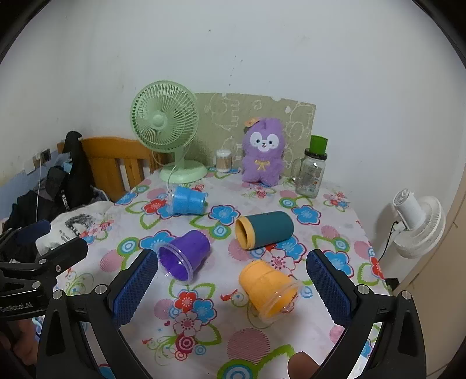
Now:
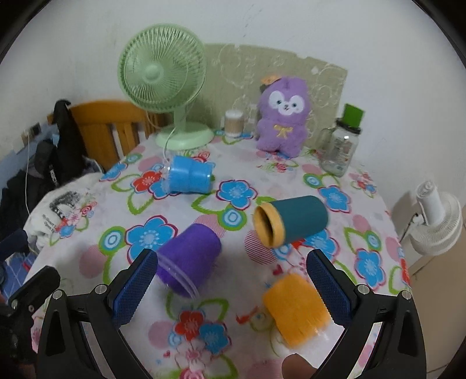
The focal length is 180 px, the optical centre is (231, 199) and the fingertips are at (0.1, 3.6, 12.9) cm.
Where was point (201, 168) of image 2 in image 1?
[197, 195]
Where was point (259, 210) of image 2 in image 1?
[238, 223]
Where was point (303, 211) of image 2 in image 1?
[270, 221]
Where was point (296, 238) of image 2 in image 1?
[268, 243]
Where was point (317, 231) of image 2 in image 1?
[286, 238]
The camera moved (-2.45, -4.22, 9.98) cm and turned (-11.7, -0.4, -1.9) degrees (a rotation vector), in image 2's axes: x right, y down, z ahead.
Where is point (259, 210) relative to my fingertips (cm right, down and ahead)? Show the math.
In image 1: (238, 223)
Lens distortion: small
With the camera's turn undone = (238, 223) rotated by (11.7, 0.4, 1.9) degrees = (239, 186)
Parallax in y = 186 - 210 = -24 px
Pixels from centre = 186 - 199 = -13 px
Depth = (focal length · move down - pixels from centre · move ahead) / parallax = (180 · (-4.22) - (-13) · 9.98) / (-24) = (-759.6 - (-129.74)) / (-24) = -629.86 / (-24) = 26.2 cm
Right of the camera = (x - centre x) · depth / focal length = (259 - 231) · 26.2 / 180 = 4.1 cm
Down from the camera = (y - centre y) · depth / focal length = (210 - 199) · 26.2 / 180 = 1.6 cm
From the fingertips = (right, down, depth) - fingertips = (4.1, 1.6, 26.2) - (0.1, 3.6, 12.9) = (4.0, -2.0, 13.3) cm
Between the fingers? no
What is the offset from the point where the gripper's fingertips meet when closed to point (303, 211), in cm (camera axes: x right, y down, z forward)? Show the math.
In image 1: (270, 221)
Lens distortion: too large to triangulate
Depth by eye ≈ 23.9 cm
Right of the camera ≈ 10.2 cm
Down from the camera ≈ 1.7 cm
From the fingertips = (right, down, depth) - fingertips = (10.2, 1.7, 23.9) - (0.1, 3.6, 12.9) = (10.1, -1.9, 11.0) cm
Between the fingers? no
